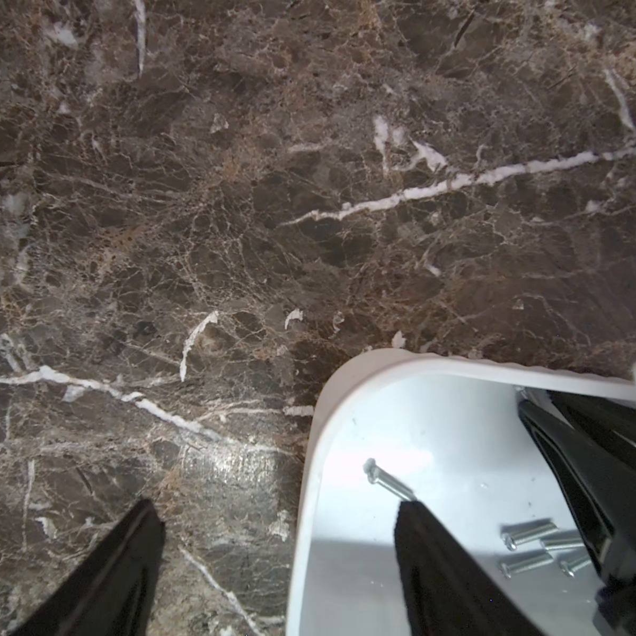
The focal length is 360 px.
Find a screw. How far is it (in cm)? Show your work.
Position in the image: (543, 528)
Opposite edges: (504, 542), (550, 521)
Size in pixels = √((550 − 504)² + (542 − 521)²) = 51 px
Physical size ≈ 3.1 cm
Depth = focal length × physical size ÷ size in pixels = 360 × 3.1 ÷ 51 = 21.9 cm
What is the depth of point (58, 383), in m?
0.20
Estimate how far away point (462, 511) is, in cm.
21.7
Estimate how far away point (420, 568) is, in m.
0.08
